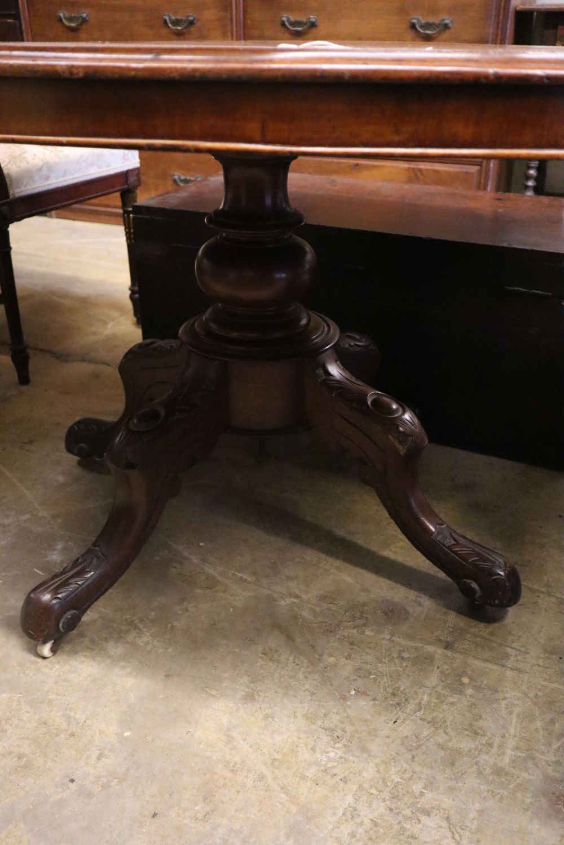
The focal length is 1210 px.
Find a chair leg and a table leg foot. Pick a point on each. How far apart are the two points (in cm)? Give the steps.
Chair leg: pixel (133, 266), depth ≈ 257.0 cm
Table leg foot: pixel (135, 494), depth ≈ 166.3 cm
Difference across the image ≈ 44.4 cm
Depth difference = 257.0 - 166.3 = 90.7 cm
Distance = √(difference across the image² + depth difference²) = √(44.4² + 90.7²) = 101.0 cm
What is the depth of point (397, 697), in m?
1.563
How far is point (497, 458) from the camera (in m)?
2.099
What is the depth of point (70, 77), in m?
1.238
